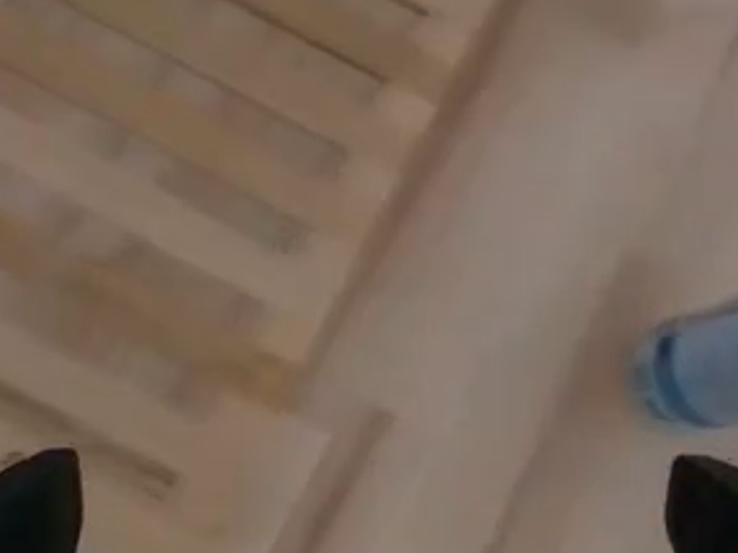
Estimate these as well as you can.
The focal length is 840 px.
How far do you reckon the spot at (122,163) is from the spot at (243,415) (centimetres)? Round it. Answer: Looks like 8 cm.
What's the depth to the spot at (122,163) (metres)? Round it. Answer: About 0.25 m from the camera.
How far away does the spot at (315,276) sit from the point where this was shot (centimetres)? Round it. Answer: 25 cm, roughly.
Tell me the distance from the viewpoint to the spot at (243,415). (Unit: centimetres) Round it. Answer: I'd estimate 23 cm.
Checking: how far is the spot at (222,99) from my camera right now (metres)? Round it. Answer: Around 0.26 m.
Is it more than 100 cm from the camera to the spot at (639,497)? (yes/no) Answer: no
